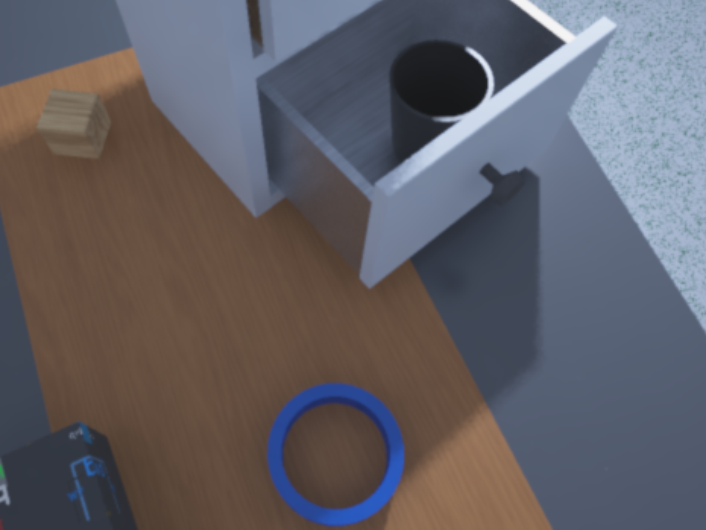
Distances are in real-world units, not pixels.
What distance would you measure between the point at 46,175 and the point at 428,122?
0.339 metres

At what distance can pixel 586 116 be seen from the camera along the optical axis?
137.1cm

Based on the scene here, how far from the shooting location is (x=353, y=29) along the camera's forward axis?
0.518 metres

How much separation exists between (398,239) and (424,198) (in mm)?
42

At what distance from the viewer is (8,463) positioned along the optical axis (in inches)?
15.06

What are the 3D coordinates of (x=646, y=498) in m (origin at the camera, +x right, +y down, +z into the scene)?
(0.208, 0.167, 0.461)

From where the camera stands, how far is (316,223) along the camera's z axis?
506 millimetres

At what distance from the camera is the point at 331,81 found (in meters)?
0.554

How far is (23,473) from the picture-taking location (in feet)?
1.249

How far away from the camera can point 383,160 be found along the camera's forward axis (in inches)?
21.35

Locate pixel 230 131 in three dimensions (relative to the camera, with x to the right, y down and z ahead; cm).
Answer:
(-8.8, -9.6, 44.3)

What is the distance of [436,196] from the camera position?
0.431 meters

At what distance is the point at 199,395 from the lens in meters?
0.469

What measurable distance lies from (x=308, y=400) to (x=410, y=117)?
221 millimetres

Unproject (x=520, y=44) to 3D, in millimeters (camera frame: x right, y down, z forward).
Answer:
(130, -172, 493)
